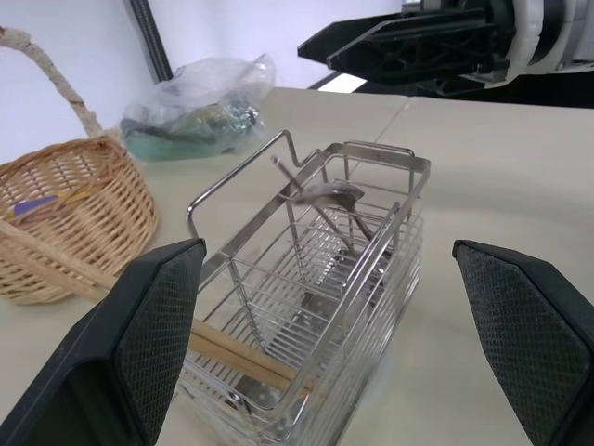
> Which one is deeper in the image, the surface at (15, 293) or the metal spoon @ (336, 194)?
That's the surface at (15, 293).
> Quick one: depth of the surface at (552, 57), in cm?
Roughly 19.5cm.
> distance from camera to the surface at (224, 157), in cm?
59.5cm from the camera.
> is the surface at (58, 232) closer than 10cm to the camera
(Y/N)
N
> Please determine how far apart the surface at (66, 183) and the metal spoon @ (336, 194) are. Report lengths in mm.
I get 417mm.
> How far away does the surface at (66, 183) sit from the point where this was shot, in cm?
About 48.4cm from the camera.
